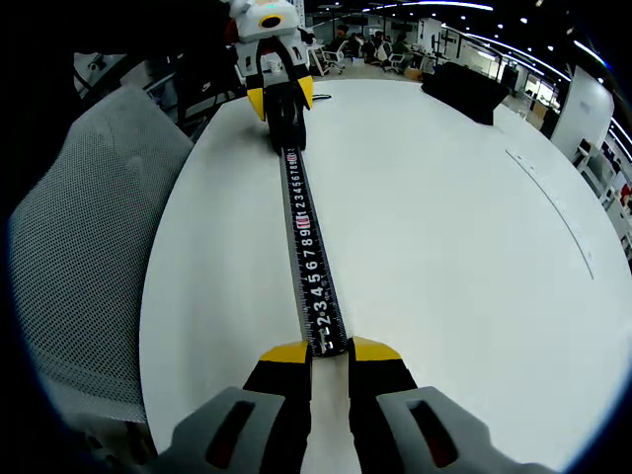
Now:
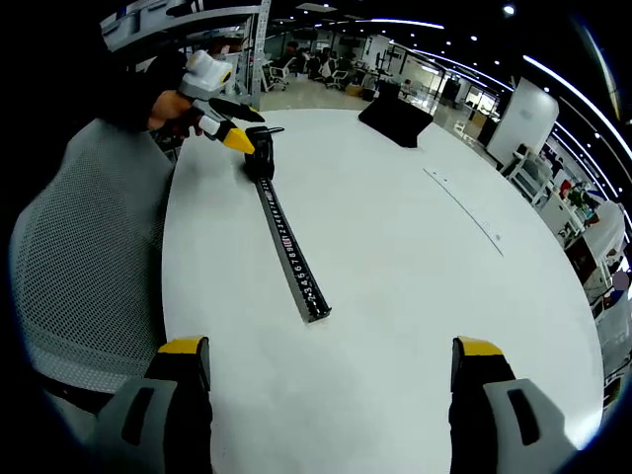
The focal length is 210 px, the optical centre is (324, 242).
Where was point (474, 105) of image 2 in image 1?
[533, 94]
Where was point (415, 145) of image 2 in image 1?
[491, 123]
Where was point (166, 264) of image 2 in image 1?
[154, 262]
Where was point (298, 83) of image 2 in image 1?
[355, 67]
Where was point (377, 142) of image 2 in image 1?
[448, 115]
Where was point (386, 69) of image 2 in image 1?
[443, 53]
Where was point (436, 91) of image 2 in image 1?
[496, 77]
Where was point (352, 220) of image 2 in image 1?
[423, 213]
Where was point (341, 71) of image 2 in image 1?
[397, 55]
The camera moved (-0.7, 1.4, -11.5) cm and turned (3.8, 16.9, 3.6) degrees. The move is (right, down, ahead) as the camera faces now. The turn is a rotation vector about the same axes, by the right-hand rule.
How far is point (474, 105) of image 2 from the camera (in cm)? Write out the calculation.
Match in image 1: (533, 94)
Lens distortion: too large to triangulate
Depth by eye ≈ 378.7 cm
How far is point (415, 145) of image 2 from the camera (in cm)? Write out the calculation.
Match in image 1: (491, 123)
Lens distortion: too large to triangulate
Depth by eye ≈ 56.2 cm
